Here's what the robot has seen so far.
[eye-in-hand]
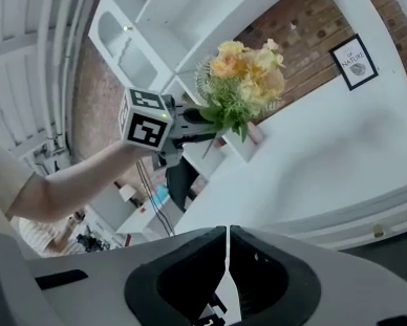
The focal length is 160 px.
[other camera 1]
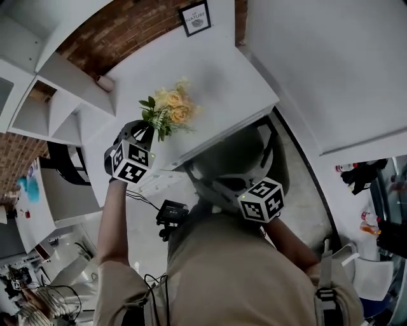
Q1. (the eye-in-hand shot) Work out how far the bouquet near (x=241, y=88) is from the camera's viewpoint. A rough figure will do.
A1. 19 centimetres

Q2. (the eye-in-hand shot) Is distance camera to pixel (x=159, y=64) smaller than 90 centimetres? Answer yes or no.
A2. yes

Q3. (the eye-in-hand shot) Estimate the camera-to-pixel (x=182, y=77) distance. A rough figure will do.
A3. 62 centimetres

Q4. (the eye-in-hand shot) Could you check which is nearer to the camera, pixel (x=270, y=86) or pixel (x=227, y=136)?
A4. pixel (x=270, y=86)

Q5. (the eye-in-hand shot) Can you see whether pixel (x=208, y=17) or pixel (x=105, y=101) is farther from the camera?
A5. pixel (x=105, y=101)

